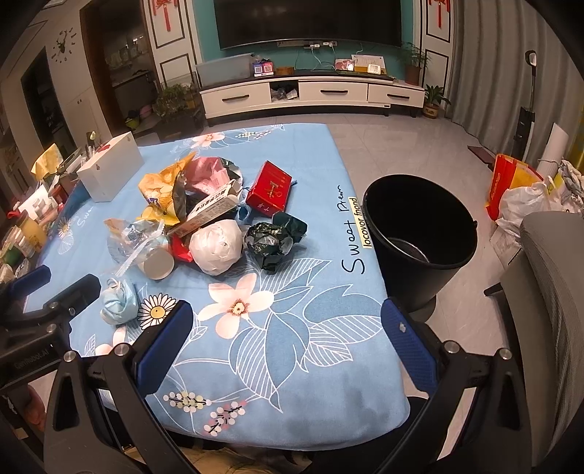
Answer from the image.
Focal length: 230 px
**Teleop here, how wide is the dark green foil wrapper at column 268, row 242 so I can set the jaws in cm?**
6.8 cm.

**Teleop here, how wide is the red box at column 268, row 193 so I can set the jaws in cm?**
5.9 cm.

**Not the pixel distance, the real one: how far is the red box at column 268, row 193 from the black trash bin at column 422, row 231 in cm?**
35.2 cm.

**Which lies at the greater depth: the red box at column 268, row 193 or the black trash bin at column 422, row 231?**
The black trash bin.

